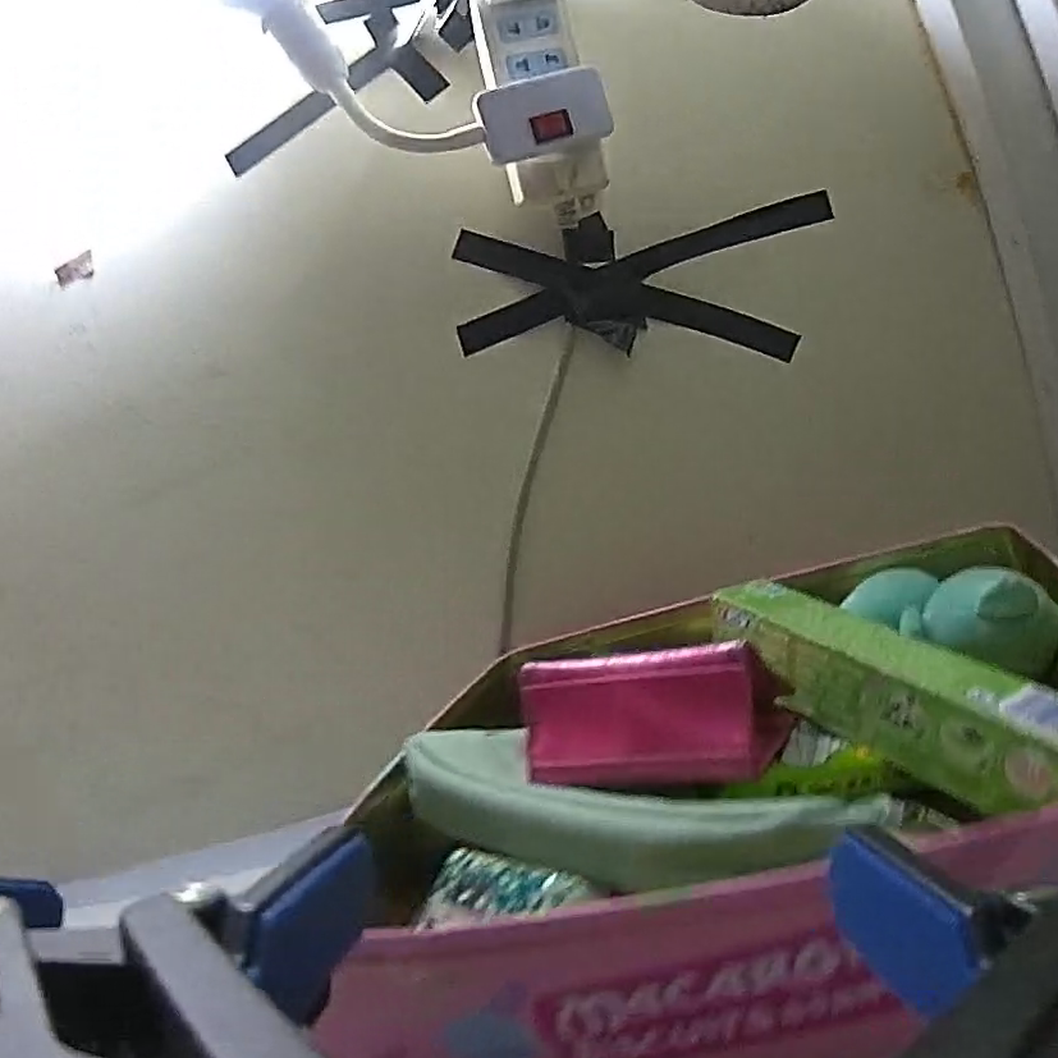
teleop here, will the pink wallet at pixel (x=671, y=714) fit between the pads at 95 mm open? Yes
Give me a length estimate for the pink wallet at pixel (x=671, y=714). No need to be exact. ~101 mm
Work out which of the pink patterned box at pixel (x=734, y=980) and the pink wallet at pixel (x=671, y=714) is closer to the camera. The pink patterned box
Estimate the distance between the camera and the green toothpaste box at pixel (x=1006, y=743). No need to be exact. ~316 mm
